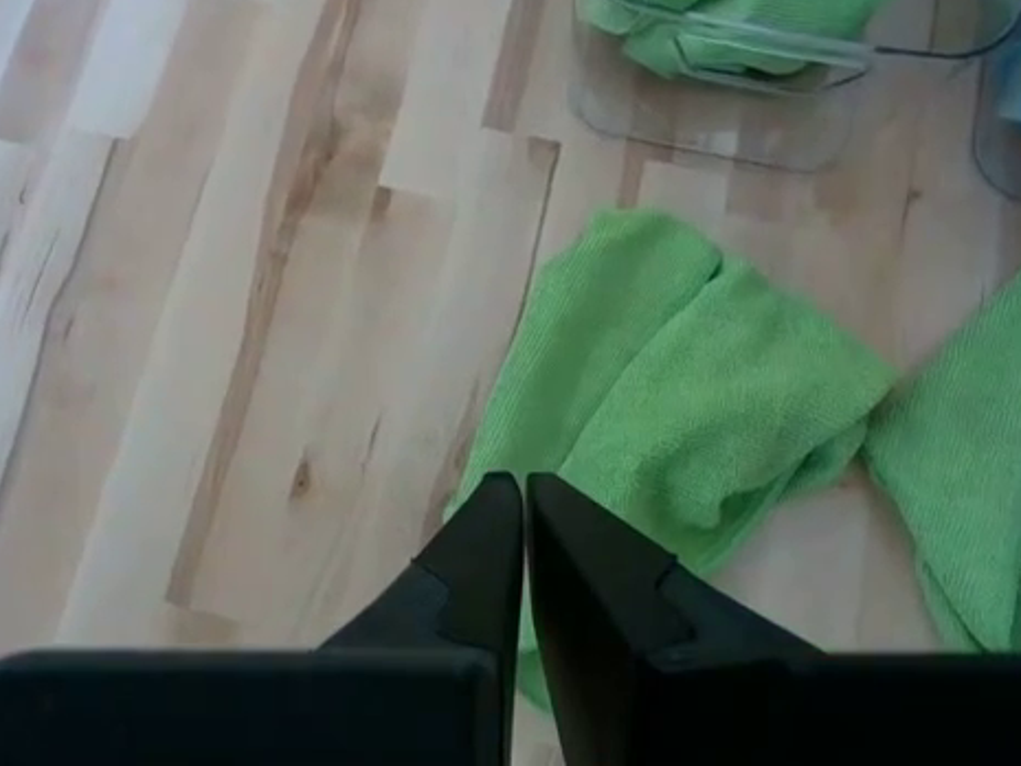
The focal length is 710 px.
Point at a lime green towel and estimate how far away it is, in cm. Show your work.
Position in the image: (672, 393)
Opposite edges: (511, 347), (833, 476)
Apparent span = sqrt((833 - 511)^2 + (476 - 347)^2) = 347 px
Actual span: about 15.2 cm
Distance = focal length * actual span / apparent span = 710 * 15.2 / 347 = 31.1 cm
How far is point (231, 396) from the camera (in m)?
0.345
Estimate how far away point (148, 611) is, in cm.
32.5
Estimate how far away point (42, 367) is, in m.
0.351
